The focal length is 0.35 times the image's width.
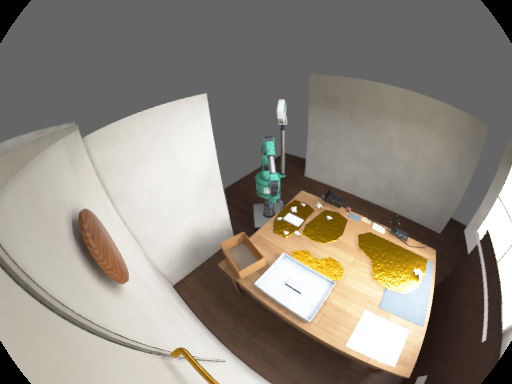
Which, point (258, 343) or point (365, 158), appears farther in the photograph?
point (365, 158)

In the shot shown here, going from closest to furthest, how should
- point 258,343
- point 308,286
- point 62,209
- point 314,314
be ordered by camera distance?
point 62,209, point 314,314, point 308,286, point 258,343

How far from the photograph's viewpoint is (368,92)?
7.623 feet

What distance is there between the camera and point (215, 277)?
2285 mm

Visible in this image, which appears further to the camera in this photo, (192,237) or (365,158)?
(365,158)

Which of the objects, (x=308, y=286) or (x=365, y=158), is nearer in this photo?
(x=308, y=286)

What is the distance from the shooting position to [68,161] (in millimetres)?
434

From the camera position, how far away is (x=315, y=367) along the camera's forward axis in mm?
1186

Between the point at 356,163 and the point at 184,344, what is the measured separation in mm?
3745

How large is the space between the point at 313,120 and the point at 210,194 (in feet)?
8.641

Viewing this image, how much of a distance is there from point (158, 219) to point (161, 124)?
0.978m

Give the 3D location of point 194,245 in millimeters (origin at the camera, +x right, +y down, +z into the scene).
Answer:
(-832, 724, 2241)

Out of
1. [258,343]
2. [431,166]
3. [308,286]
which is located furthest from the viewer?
[431,166]

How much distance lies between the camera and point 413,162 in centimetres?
229.0

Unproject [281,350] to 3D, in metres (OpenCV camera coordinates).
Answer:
(0.285, 1.770, 1.421)

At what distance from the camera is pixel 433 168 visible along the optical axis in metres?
2.018

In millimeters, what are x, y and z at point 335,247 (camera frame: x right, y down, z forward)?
(861, 601, 1736)

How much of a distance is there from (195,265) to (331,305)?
193.5 centimetres

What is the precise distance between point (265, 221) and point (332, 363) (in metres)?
2.212

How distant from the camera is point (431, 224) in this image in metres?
2.359

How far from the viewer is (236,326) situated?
67.00 inches

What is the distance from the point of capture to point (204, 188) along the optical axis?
6.740 ft

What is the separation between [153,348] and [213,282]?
2.163 metres
